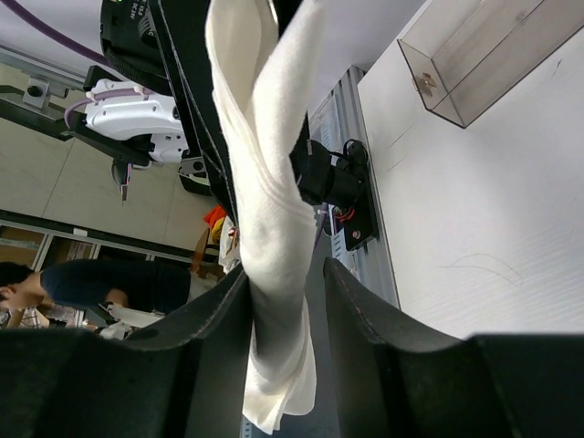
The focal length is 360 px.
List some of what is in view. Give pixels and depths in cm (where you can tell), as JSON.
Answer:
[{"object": "roll", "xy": [275, 229], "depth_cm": 11.0}, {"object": "clear plastic box", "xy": [484, 55]}]

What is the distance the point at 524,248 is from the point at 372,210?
240mm

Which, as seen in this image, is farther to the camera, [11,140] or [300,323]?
[11,140]

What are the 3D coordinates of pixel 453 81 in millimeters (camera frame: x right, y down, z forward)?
(214, -190, 472)

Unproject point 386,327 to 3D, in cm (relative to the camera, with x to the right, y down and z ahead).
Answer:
(2.0, 2.2, 7.7)

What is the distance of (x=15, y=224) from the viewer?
228.4 cm

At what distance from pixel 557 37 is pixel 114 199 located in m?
2.76

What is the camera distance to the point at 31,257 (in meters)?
2.30

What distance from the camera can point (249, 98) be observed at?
0.11 metres

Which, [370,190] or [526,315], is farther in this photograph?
[370,190]

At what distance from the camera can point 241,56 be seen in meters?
0.10

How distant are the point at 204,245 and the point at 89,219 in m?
0.82

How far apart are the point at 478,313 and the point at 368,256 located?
198 mm

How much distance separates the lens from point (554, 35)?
0.36 meters

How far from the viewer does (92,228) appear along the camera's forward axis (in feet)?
8.14

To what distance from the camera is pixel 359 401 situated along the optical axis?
0.228ft

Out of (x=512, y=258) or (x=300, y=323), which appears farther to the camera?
(x=512, y=258)

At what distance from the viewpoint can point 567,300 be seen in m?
0.29
